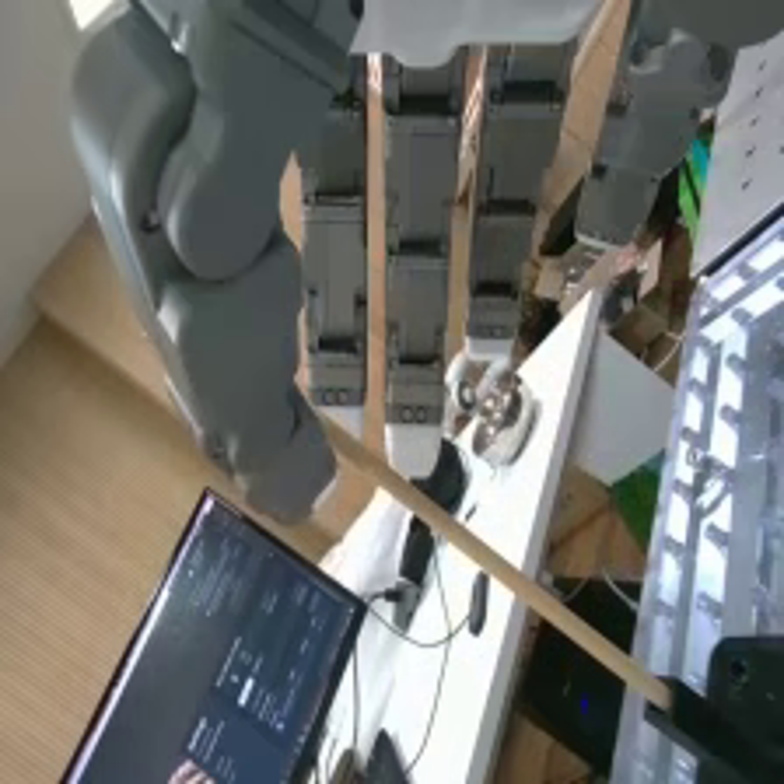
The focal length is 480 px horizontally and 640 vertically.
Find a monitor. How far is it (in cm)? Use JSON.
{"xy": [232, 670], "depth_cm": 78.1}
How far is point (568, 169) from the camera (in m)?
2.770
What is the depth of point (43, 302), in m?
2.391
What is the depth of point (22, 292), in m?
2.361
